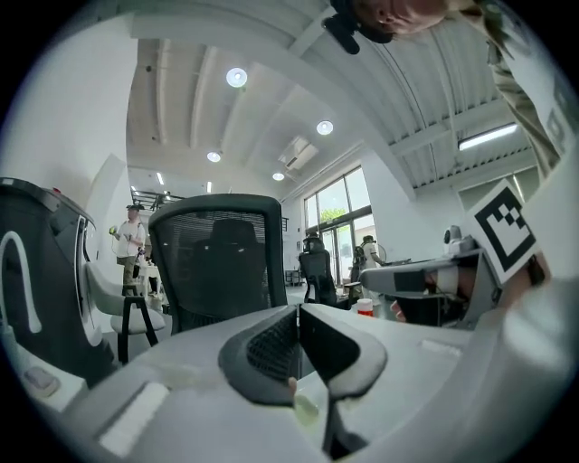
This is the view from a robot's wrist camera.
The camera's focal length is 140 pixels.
[request] Tell me how far into the scene point x=373, y=146 sits, measured from the camera.
[reply] 1.43 m
[request] How far is point x=333, y=210 from me, looking through this camera?
[reply] 5.20 m
[request] Which object has the greater depth, point x=288, y=250 or point x=355, y=238?
[reply] Point x=288, y=250
